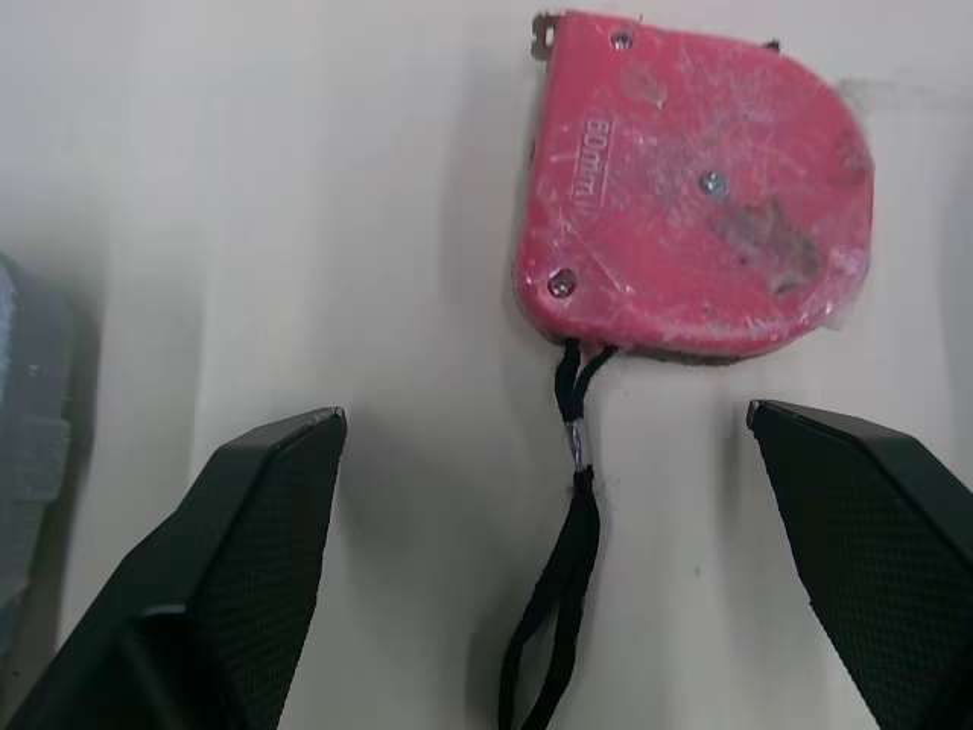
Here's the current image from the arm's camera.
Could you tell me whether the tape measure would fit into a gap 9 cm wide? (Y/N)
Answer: Y
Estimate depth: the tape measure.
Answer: around 10.0 cm
